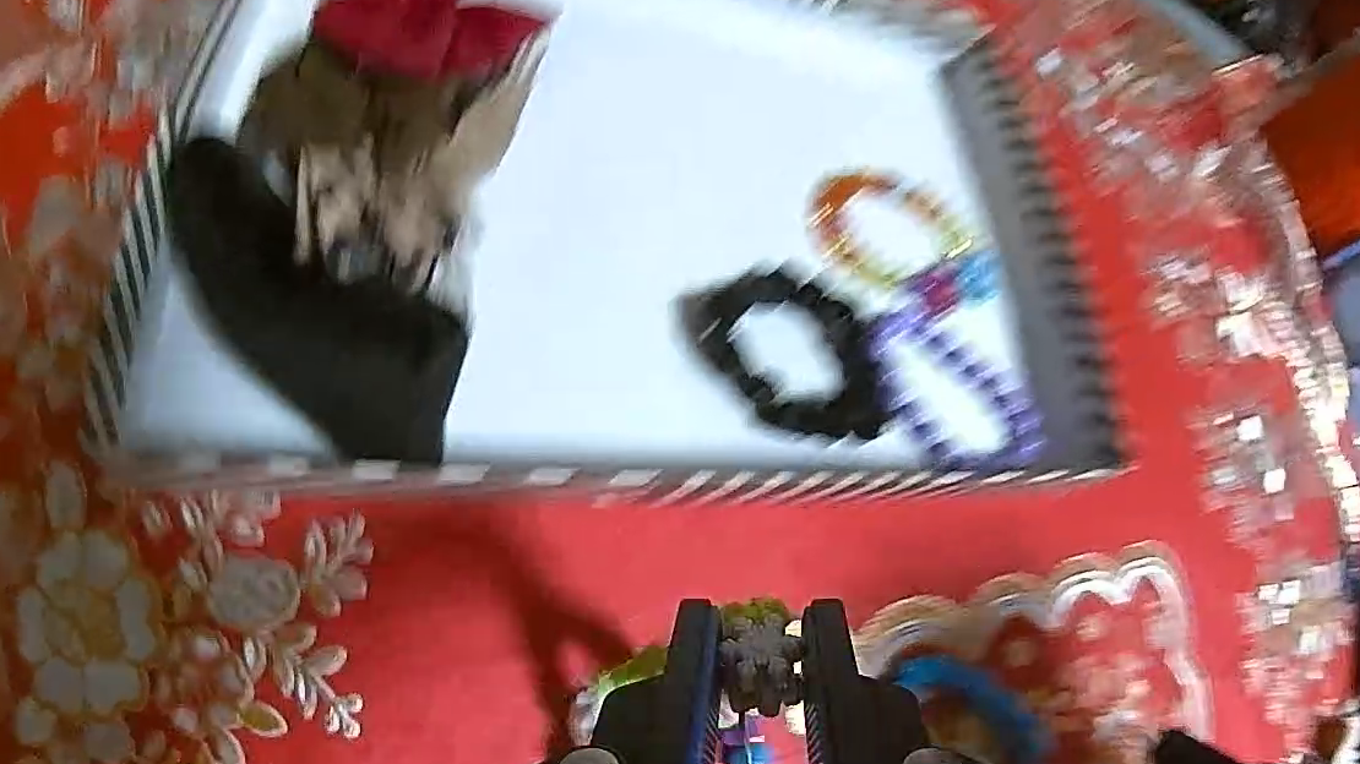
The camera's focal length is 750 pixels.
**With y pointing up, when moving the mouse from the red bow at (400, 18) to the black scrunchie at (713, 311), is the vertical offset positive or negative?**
negative

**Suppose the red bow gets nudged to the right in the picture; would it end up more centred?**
yes

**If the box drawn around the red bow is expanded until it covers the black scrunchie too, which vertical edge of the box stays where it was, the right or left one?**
left

